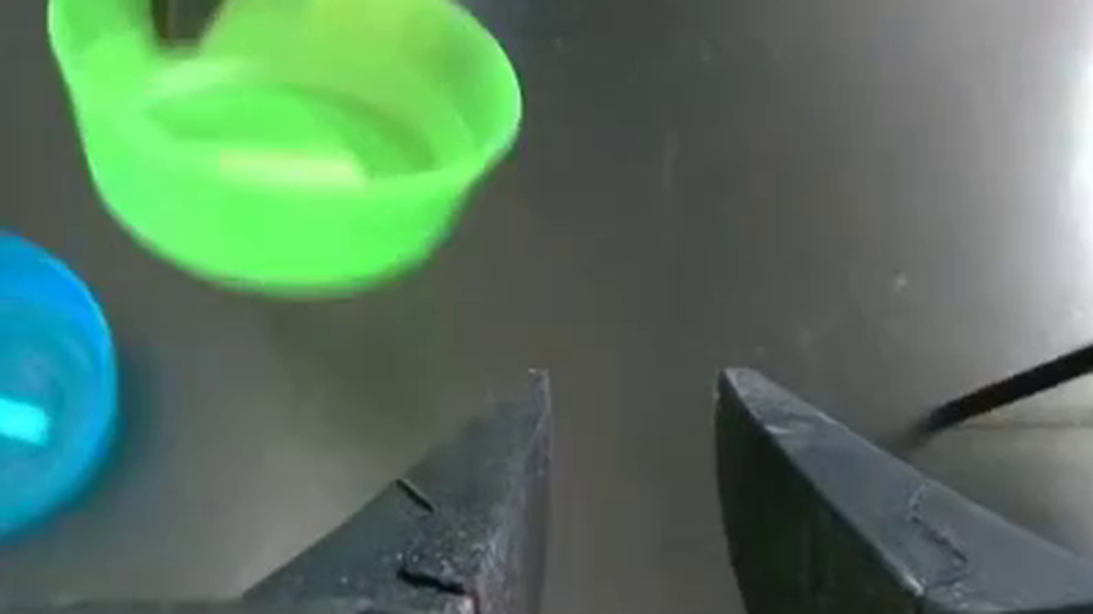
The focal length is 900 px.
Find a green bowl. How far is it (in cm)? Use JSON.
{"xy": [287, 103], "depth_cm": 27.6}
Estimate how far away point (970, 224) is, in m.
0.48
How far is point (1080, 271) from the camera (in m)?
0.48
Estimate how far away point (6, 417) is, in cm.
36.0
